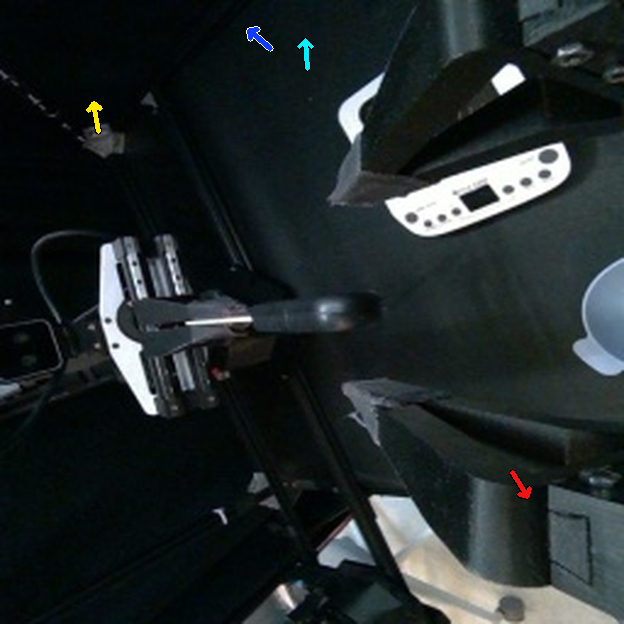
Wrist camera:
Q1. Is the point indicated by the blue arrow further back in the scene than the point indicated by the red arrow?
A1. Yes

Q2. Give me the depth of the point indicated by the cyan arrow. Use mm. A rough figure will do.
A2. 505 mm

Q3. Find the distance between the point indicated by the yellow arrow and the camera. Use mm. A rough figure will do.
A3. 698 mm

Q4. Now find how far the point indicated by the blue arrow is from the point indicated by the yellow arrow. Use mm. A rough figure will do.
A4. 276 mm

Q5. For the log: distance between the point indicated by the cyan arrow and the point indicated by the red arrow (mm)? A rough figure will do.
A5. 587 mm

